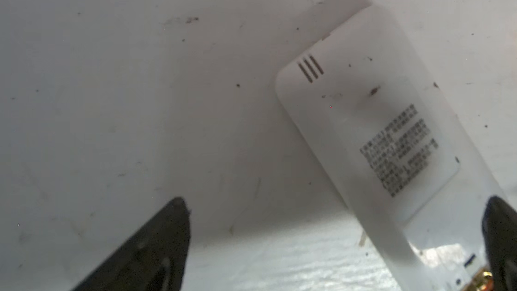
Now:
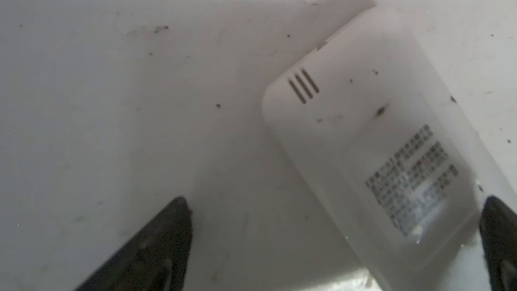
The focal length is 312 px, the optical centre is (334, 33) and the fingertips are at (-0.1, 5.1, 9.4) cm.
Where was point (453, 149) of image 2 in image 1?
[434, 126]
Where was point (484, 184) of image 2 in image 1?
[461, 157]
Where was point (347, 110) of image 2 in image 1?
[346, 89]
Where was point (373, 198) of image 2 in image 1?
[366, 163]
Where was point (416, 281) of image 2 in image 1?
[401, 235]
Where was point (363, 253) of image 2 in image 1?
[358, 213]
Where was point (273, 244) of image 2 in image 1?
[281, 203]
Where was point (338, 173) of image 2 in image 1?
[337, 142]
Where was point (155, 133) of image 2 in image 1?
[185, 107]
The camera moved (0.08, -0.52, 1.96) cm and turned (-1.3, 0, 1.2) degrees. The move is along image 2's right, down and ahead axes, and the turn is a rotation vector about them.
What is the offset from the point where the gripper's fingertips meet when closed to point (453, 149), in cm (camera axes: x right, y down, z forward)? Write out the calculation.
In image 1: (434, 126)
Lens distortion: small
Corrected for the turn = (434, 126) rotated by (1.3, 0, -1.2) degrees = (435, 116)
Disparity in y = 116 - 149 = -33 px
Pixels from centre = 116 - 33 = 83 px
Depth = (focal length * move down - pixels from centre * move ahead) / disparity = (312 * (-0.52) - 83 * 1.96) / (-33) = (-162.24 - 162.68) / (-33) = -324.92 / (-33) = 9.8 cm
Right of the camera ~ 3.8 cm
Down from the camera ~ 3.4 cm
Offset = (right, down, depth) - fingertips = (3.8, 3.4, 9.8) - (-0.1, 5.1, 9.4) = (3.9, -1.7, 0.4) cm
Between the fingers? maybe
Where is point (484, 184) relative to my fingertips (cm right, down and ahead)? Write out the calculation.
In image 1: (461, 157)
Lens distortion: small
Corrected for the turn = (461, 157) rotated by (1.3, 0, -1.2) degrees = (462, 146)
Disparity in y = 146 - 184 = -38 px
Pixels from centre = 146 - 33 = 113 px
Depth = (focal length * move down - pixels from centre * move ahead) / disparity = (312 * (-0.52) - 113 * 1.96) / (-38) = (-162.24 - 221.48) / (-38) = -383.72 / (-38) = 10.1 cm
Right of the camera ~ 4.9 cm
Down from the camera ~ 4.6 cm
Offset = (right, down, depth) - fingertips = (4.9, 4.6, 10.1) - (-0.1, 5.1, 9.4) = (5.0, -0.5, 0.7) cm
Between the fingers? maybe
